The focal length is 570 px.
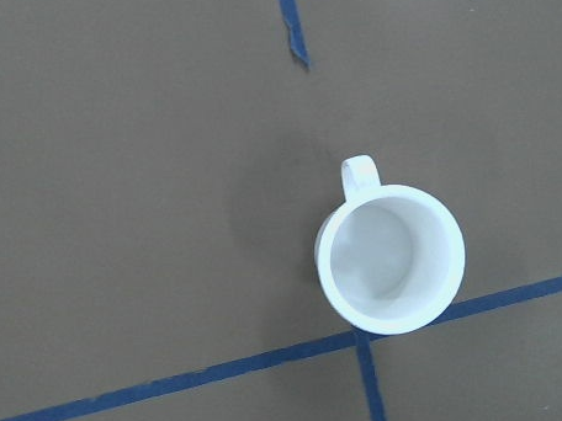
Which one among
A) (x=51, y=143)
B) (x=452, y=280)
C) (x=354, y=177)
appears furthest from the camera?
(x=51, y=143)

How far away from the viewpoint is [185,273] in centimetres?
35.1

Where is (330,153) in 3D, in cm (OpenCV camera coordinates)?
(3.1, -3.6, 35.6)

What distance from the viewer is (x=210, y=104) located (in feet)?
1.159

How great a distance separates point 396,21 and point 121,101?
17.7 cm

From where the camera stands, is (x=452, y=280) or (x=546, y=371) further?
(x=546, y=371)

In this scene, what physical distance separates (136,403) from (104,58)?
20.9 centimetres

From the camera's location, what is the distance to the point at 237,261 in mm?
353

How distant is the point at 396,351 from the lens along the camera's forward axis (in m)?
0.358

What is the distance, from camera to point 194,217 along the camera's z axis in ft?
1.156

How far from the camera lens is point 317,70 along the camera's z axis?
0.356m

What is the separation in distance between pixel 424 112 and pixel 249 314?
168 millimetres

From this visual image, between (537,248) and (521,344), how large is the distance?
0.063m

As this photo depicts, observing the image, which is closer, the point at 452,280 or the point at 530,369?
the point at 452,280

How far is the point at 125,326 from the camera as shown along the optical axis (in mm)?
348

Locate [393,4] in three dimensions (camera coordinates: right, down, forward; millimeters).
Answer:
(71, -130, 359)

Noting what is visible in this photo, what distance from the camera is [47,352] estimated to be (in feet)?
1.136

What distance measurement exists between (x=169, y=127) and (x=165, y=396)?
0.164m

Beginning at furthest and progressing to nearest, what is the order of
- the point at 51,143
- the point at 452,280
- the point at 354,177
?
the point at 51,143 → the point at 354,177 → the point at 452,280

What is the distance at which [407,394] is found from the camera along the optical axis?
1.174 ft

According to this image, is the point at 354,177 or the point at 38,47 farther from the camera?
the point at 38,47

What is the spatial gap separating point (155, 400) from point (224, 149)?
15.8 cm

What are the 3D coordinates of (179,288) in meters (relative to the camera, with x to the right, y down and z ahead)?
(-0.062, 0.048, 0.350)
